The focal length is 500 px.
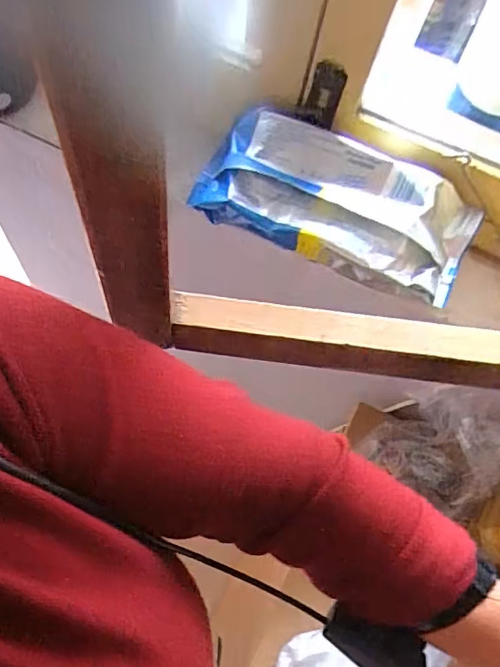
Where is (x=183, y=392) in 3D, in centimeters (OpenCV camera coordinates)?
(-3.6, 3.4, 26.0)

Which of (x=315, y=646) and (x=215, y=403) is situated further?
(x=315, y=646)

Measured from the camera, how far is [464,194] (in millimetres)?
531

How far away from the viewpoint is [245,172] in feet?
1.68

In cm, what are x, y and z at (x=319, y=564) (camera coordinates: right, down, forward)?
(4.3, 14.4, 29.0)

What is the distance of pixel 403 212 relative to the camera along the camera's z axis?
494 millimetres

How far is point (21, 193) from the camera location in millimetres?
691

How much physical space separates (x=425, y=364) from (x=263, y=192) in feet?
0.76

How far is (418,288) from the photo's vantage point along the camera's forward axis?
499 mm

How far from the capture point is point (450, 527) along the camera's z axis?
1.009 feet

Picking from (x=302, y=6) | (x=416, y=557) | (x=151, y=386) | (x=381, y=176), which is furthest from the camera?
(x=381, y=176)

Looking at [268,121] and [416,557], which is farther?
[268,121]

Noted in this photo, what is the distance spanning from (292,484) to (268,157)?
0.34 m

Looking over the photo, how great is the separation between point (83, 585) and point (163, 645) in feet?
0.20

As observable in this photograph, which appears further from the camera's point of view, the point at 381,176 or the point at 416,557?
the point at 381,176

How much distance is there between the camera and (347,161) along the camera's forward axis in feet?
1.66

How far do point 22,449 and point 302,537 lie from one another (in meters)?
0.18

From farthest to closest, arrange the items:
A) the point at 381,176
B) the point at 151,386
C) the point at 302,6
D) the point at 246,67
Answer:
the point at 246,67 → the point at 381,176 → the point at 302,6 → the point at 151,386

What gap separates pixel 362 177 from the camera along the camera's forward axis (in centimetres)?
50.5

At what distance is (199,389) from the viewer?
263mm

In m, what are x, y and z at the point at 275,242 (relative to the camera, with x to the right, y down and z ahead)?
(0.021, -0.078, 0.550)

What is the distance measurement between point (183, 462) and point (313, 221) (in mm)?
293

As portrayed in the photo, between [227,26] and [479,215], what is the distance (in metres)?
0.28
